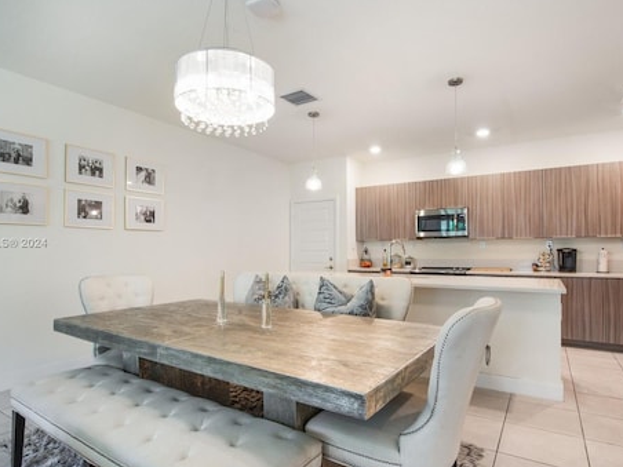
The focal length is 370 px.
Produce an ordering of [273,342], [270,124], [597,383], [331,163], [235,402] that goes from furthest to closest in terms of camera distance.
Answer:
[331,163] → [270,124] → [597,383] → [235,402] → [273,342]

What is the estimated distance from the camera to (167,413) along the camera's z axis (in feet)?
5.02

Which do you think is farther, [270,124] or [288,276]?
[270,124]

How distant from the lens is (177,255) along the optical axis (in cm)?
437

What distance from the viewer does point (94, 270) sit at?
360cm

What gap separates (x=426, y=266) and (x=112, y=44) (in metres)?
4.77

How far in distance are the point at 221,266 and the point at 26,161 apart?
2368 millimetres

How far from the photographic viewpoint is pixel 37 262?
3.23 meters

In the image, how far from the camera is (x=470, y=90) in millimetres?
3402

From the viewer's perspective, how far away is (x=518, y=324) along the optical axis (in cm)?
289

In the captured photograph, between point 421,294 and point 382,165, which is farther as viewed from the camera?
point 382,165

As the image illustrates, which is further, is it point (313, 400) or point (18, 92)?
point (18, 92)

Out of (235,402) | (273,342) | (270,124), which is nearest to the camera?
(273,342)

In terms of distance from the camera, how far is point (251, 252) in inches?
215

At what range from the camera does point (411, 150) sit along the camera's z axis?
5506 mm

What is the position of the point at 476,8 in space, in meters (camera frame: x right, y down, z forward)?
(1.00, -1.36, 2.28)

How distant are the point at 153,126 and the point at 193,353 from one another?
11.2 ft

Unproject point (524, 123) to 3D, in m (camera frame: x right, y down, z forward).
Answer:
(2.45, -1.26, 4.29)

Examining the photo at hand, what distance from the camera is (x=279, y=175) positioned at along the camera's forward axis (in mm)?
6100

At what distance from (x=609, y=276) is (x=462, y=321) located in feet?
13.4

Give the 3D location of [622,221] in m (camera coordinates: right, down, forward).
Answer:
(3.63, -0.14, 4.32)

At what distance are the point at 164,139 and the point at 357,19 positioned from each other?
2.77 meters

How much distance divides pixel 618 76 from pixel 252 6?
3042 mm
